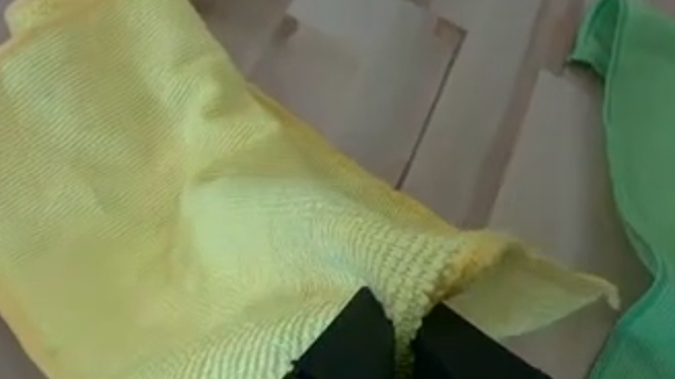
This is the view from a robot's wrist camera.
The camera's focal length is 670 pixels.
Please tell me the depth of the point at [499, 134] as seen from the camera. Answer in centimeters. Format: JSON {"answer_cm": 33.1}
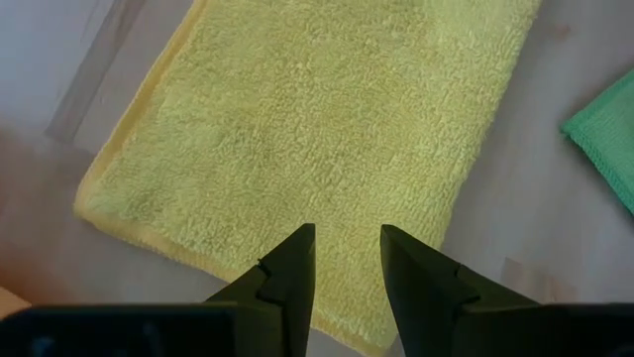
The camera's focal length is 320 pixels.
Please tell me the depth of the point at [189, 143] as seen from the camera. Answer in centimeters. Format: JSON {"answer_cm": 14.4}
